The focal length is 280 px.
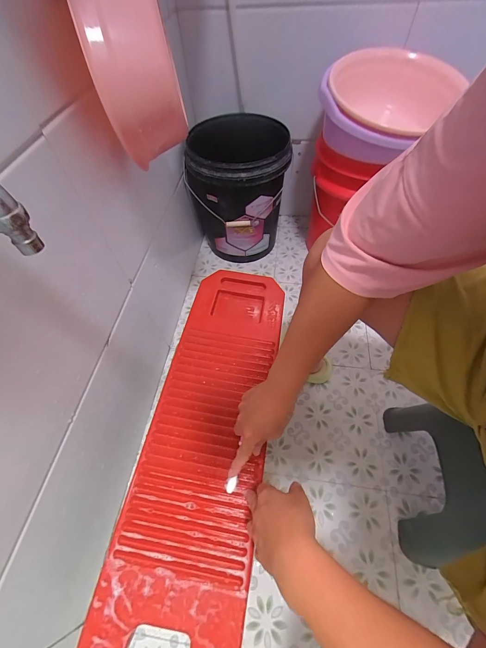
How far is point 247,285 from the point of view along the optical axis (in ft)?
2.157

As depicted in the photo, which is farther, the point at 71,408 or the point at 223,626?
the point at 71,408

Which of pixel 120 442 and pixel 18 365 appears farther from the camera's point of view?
pixel 120 442

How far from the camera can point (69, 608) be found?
21.32 inches

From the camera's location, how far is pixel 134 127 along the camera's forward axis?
399 millimetres

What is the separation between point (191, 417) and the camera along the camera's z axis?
18.46 inches

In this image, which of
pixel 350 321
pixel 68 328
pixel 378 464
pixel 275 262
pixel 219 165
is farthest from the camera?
pixel 275 262

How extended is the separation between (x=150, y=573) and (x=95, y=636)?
84 millimetres

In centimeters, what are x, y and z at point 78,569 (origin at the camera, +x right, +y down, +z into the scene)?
(-34.4, 51.3, 57.5)

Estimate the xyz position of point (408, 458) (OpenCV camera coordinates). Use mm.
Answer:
(408, 331, 678)

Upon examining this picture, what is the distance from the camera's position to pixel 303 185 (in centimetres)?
112.5

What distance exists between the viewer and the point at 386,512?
0.619m

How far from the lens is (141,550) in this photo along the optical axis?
0.377m

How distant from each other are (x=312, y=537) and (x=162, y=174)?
2.827ft

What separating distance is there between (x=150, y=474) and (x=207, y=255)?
2.783ft

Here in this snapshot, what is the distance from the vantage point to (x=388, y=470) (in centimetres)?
66.2

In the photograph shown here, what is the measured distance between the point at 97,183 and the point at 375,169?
0.703m

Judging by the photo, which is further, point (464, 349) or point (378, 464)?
point (378, 464)

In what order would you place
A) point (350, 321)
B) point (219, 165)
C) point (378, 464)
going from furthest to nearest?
1. point (219, 165)
2. point (378, 464)
3. point (350, 321)

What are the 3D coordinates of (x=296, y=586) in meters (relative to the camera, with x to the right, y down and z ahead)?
(0.044, 0.214, 0.225)

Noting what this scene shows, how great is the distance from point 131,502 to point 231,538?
0.506 ft

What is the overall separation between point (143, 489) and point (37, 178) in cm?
48.7

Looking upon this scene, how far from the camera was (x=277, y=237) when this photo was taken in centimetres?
112.6
